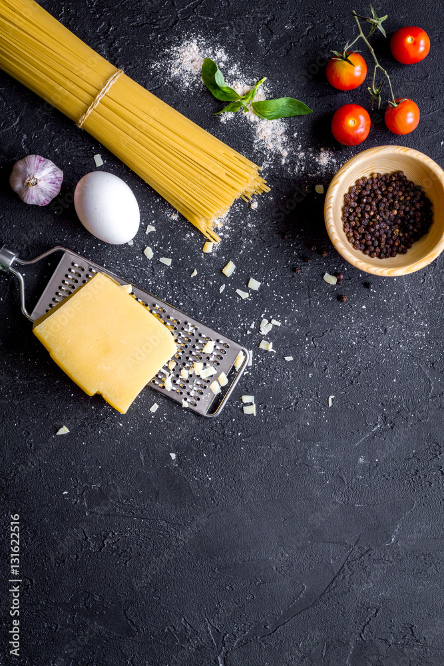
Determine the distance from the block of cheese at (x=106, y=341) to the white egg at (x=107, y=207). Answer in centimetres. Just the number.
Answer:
9.9
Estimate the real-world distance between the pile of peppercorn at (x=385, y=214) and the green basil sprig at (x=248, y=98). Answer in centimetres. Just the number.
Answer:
14.0
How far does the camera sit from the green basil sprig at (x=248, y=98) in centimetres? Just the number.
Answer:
46.7
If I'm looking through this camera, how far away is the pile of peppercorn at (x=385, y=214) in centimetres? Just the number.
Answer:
47.4
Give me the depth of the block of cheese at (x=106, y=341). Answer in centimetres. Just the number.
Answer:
45.1
